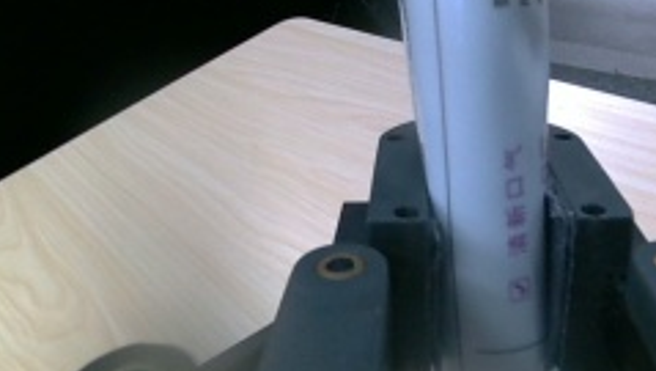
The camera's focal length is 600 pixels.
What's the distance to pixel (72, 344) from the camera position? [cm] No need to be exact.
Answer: 38 cm.
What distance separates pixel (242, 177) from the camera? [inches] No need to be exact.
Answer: 18 in.
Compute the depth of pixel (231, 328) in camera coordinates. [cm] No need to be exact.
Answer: 35 cm.
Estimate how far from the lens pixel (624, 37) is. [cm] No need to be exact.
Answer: 153 cm.
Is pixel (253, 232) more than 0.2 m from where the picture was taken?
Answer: Yes.
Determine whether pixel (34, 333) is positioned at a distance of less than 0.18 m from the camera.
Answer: No.
